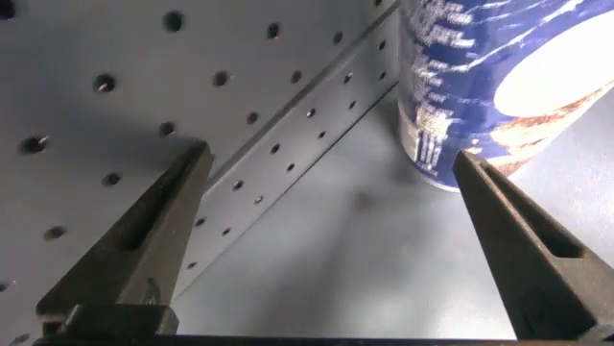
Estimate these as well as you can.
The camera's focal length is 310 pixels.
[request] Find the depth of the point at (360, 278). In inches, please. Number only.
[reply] 6.2
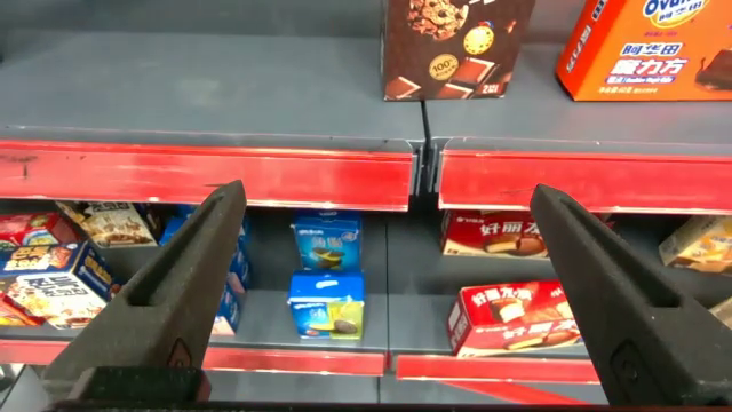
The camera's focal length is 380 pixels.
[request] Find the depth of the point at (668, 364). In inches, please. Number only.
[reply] 2.7
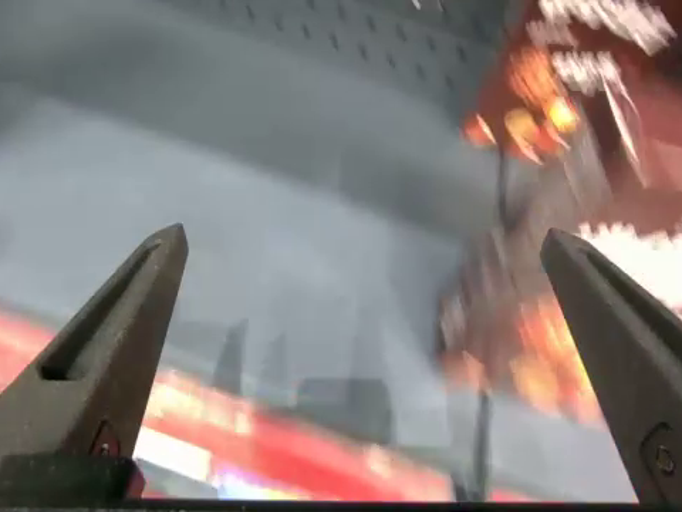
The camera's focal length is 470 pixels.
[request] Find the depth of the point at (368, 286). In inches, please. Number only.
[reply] 10.8
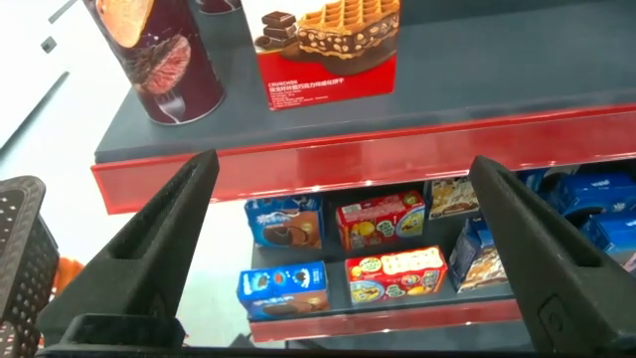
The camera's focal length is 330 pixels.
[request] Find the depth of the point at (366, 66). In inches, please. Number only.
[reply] 9.1
